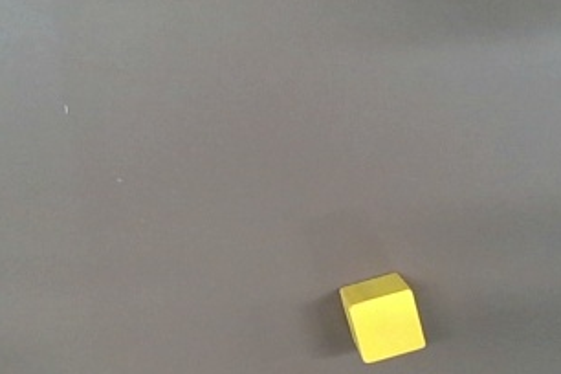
depth at the yellow block (centimeters) = 52.5
the yellow block real width (centimeters) = 4.9
